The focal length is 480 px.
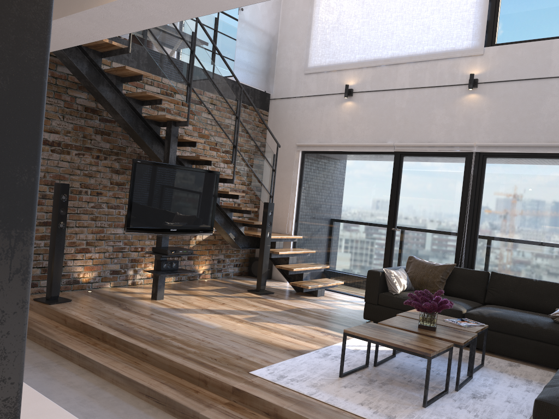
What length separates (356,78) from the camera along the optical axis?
6.86 m

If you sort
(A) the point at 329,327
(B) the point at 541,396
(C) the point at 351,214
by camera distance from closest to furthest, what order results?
(B) the point at 541,396, (A) the point at 329,327, (C) the point at 351,214

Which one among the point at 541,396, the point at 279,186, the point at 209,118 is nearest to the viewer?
the point at 541,396

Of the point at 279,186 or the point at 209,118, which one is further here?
the point at 279,186

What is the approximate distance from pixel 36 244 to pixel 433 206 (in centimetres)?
467

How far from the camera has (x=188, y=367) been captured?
11.2ft

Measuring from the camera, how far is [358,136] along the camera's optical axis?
6.81 m

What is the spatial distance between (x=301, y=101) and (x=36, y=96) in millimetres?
7203

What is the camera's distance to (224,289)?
253 inches

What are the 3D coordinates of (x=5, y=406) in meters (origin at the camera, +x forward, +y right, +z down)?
(0.45, -0.25, 0.18)

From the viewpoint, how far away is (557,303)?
187 inches

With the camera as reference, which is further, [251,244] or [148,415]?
[251,244]

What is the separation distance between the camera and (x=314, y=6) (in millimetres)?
7340

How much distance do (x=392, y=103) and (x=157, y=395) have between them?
16.0ft

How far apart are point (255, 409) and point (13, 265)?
283 cm

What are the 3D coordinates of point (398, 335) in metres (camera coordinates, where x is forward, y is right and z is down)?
(3.46, 0.85, 0.85)

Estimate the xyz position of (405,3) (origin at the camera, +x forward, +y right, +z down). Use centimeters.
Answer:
(643, 167, -284)

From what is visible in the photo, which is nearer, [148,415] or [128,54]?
[148,415]

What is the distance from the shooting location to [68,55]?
470 centimetres

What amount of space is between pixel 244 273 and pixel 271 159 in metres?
2.13

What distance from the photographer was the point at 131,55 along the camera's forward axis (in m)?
5.77

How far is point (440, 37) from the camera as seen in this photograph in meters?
6.12

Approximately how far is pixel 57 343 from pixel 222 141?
2.86 meters
